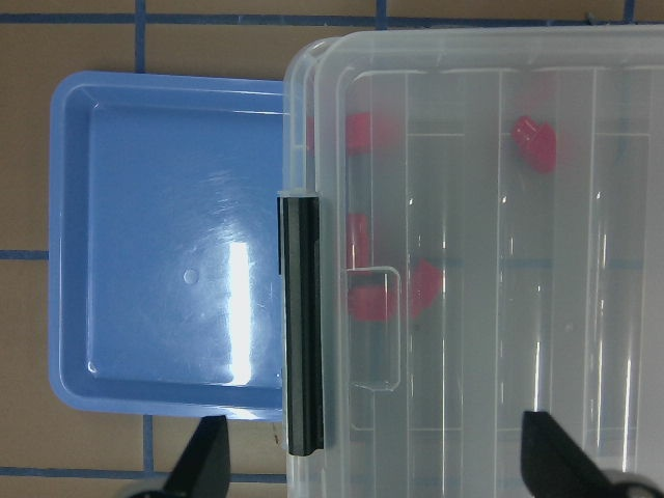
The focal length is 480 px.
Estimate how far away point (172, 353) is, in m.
0.492
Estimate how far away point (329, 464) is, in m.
0.332
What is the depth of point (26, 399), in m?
0.502
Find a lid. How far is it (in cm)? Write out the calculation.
Location: (164, 301)
Edges: (165, 413), (167, 76)
Size in the image = √((167 − 165)² + (413 − 76)²) = 337 px
True size ≈ 32.3 cm
Depth = focal length × true size ÷ size in the image = 480 × 32.3 ÷ 337 = 46.0 cm
